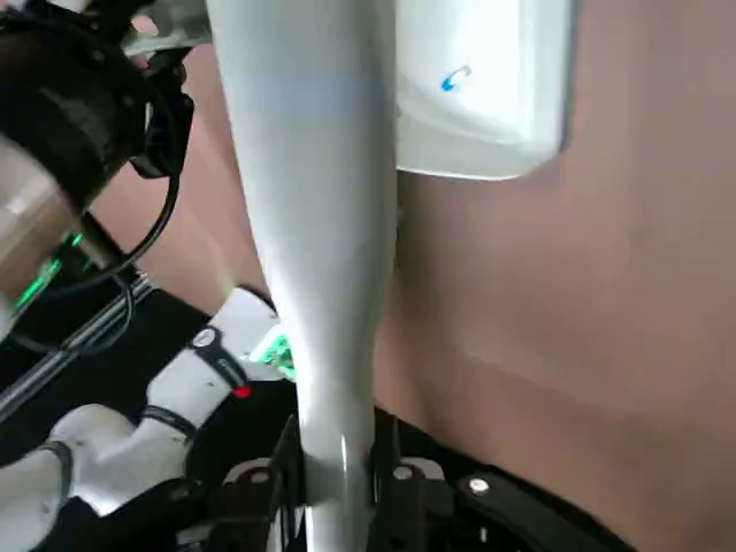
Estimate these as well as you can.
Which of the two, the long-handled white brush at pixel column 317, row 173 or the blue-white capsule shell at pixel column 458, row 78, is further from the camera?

The blue-white capsule shell is farther.

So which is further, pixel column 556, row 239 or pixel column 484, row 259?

That's pixel column 484, row 259.

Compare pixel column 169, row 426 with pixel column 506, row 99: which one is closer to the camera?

It's pixel column 506, row 99.

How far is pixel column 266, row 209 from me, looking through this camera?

It's about 4.2 inches away.

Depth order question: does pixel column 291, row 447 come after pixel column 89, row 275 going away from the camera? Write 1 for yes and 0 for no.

0

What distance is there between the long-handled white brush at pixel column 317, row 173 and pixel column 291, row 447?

I get 3.0 inches.

